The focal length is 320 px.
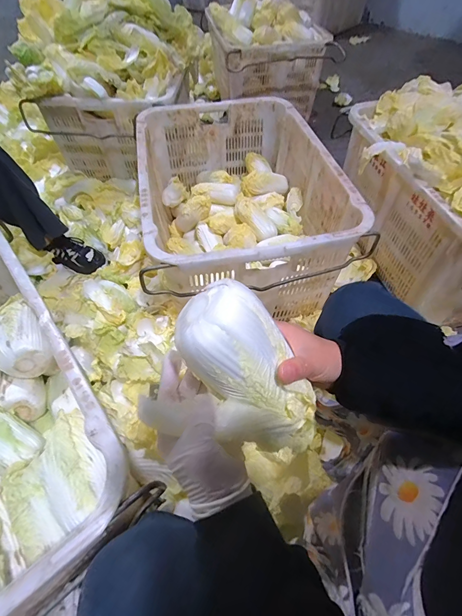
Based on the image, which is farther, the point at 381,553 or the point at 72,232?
the point at 72,232

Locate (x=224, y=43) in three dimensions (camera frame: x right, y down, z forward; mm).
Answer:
(-27, -1139, 1359)

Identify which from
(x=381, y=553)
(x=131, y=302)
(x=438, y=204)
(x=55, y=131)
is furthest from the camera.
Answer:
(x=55, y=131)

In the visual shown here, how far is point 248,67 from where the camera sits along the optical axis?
127.9 cm

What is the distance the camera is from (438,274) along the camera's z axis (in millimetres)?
745

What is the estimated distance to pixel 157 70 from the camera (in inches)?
39.86

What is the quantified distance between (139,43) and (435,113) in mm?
899

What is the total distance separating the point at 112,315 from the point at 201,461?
0.65 m

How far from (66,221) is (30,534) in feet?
3.31

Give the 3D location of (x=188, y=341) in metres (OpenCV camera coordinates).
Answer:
(-0.034, 0.027, 0.252)

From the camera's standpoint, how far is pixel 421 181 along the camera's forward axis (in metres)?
0.74

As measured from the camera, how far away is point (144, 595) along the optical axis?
0.845 ft

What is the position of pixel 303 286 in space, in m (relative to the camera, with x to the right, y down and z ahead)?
(0.177, -0.052, 0.768)

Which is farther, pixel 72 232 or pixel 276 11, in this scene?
pixel 276 11

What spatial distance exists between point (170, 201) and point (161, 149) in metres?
0.17

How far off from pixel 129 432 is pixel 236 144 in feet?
3.20

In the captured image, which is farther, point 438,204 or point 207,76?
point 207,76

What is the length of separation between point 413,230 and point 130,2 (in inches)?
42.48

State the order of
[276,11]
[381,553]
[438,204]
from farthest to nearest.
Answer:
[276,11] > [438,204] > [381,553]

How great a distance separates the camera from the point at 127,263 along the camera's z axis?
38.28 inches

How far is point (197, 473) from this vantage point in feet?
0.79

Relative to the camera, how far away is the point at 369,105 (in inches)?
38.04

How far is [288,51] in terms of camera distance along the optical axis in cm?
122.9
